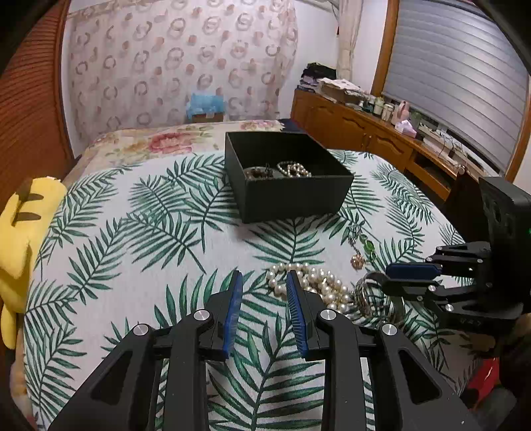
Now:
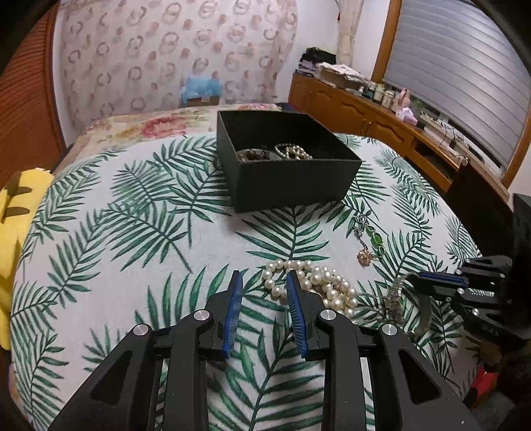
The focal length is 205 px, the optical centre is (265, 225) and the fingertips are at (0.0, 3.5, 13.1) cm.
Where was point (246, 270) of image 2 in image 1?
[253, 272]
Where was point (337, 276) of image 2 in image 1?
[330, 275]
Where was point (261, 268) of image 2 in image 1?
[266, 270]
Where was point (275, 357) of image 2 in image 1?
[278, 346]
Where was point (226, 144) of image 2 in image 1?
[234, 163]
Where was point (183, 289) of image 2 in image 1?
[198, 288]
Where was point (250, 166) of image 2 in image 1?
[255, 183]
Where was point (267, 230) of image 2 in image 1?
[271, 238]
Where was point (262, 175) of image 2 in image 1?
[266, 190]
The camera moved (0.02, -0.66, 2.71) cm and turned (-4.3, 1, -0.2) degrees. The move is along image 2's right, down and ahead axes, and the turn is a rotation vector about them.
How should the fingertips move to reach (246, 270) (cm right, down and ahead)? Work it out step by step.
Same point in image 1: (253, 272)
Lens distortion: small
Corrected for the turn = (253, 272) rotated by (4.3, -1, 0.2) degrees = (249, 256)
Shift in y = 256 − 270 = -14 px
Pixels from centre = 256 − 225 = 31 px
Depth = (focal length × move down − pixels from centre × move ahead) / shift = (205 × (-0.66) − 31 × 2.71) / (-14) = (-135.3 − 84.01) / (-14) = -219.31 / (-14) = 15.7 cm
Right of the camera = (x − centre x) × depth / focal length = (246 − 265) × 15.7 / 205 = -1.5 cm
Down from the camera = (y − centre y) × depth / focal length = (270 − 225) × 15.7 / 205 = 3.4 cm
Offset = (right, down, depth) − fingertips = (-1.5, 3.4, 15.7) − (0.0, 3.5, 13.1) = (-1.5, -0.1, 2.6) cm
If I closed now, would that point be between the fingertips? no
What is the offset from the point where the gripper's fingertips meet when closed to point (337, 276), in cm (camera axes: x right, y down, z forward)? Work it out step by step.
Same point in image 1: (330, 275)
Lens distortion: small
Corrected for the turn = (330, 275) rotated by (4.3, -1, 0.2) degrees = (325, 259)
Shift in y = 259 − 276 = -17 px
Pixels from centre = 259 − 225 = 34 px
Depth = (focal length × move down − pixels from centre × move ahead) / shift = (205 × (-0.66) − 34 × 2.71) / (-17) = (-135.3 − 92.14) / (-17) = -227.44 / (-17) = 13.4 cm
Right of the camera ≈ 5.0 cm
Down from the camera ≈ 3.5 cm
Offset = (right, down, depth) − fingertips = (5.0, 3.5, 13.4) − (0.0, 3.5, 13.1) = (5.0, 0.0, 0.3) cm
If I closed now, would that point be between the fingertips? no
